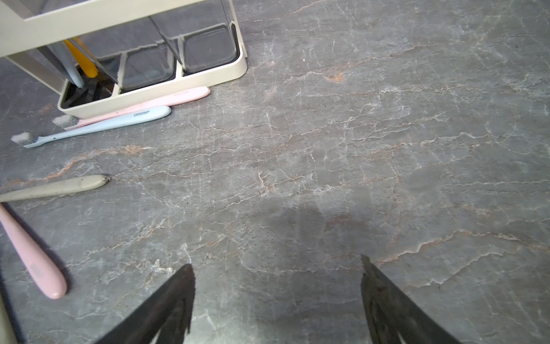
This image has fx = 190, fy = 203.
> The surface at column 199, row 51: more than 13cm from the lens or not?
Yes
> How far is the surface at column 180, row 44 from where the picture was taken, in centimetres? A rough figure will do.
About 24cm
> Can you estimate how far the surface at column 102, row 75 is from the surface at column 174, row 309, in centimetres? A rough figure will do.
About 30cm
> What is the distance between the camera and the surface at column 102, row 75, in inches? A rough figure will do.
About 10in
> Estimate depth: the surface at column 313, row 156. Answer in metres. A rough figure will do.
About 0.19m
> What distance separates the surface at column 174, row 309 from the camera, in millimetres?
About 79mm
